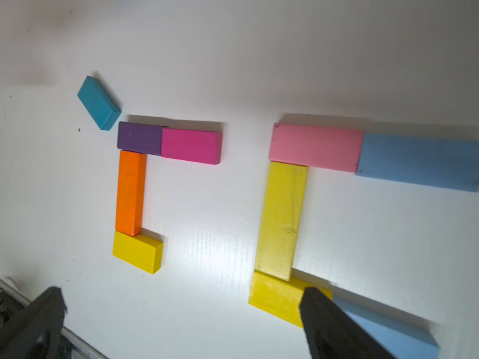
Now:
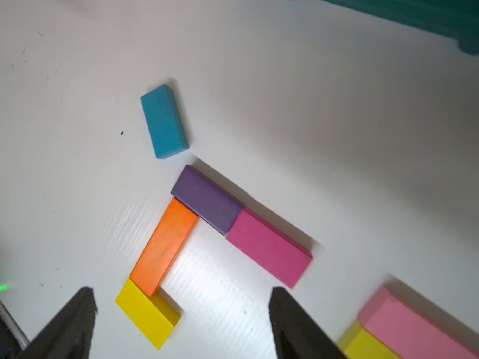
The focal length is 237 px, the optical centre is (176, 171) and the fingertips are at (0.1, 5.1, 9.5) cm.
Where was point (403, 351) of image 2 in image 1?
[302, 160]
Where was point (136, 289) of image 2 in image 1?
[123, 235]
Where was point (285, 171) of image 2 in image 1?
[184, 86]
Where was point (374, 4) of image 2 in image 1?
out of view
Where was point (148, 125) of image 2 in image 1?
[88, 111]
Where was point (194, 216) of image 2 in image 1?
[138, 155]
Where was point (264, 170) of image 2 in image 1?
[171, 94]
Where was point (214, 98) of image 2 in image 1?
[123, 67]
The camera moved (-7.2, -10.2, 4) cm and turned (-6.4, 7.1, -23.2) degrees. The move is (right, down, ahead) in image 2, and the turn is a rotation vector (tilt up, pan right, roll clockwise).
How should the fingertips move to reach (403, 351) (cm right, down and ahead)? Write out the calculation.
Same point in image 1: (302, 160)
Lens distortion: small
Without the rotation = (302, 160) rotated by (6.4, -7.1, 23.2) degrees = (267, 178)
Shift in y = 178 - 351 = -173 px
Pixels from centre = 178 - 171 = 7 px
Depth = (focal length · move down - pixels from centre · move ahead) / shift = (237 · (-10.2) - 7 · 4) / (-173) = (-2417.4 - 28) / (-173) = -2445.4 / (-173) = 14.1 cm
Right of the camera ≈ 13.6 cm
Down from the camera ≈ 10.0 cm
From the fingertips = (right, down, depth) - fingertips = (13.6, 10.0, 14.1) - (0.1, 5.1, 9.5) = (13.5, 4.9, 4.6) cm
Between the fingers? no
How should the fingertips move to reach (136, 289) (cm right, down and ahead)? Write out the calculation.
Same point in image 1: (123, 235)
Lens distortion: small
Without the rotation = (123, 235) rotated by (6.4, -7.1, 23.2) degrees = (77, 178)
Shift in y = 178 - 289 = -111 px
Pixels from centre = 178 - 171 = 7 px
Depth = (focal length · move down - pixels from centre · move ahead) / shift = (237 · (-10.2) - 7 · 4) / (-111) = (-2417.4 - 28) / (-111) = -2445.4 / (-111) = 22.0 cm
Right of the camera ≈ -3.7 cm
Down from the camera ≈ 10.3 cm
From the fingertips = (right, down, depth) - fingertips = (-3.7, 10.3, 22.0) - (0.1, 5.1, 9.5) = (-3.8, 5.2, 12.5) cm
Between the fingers? no
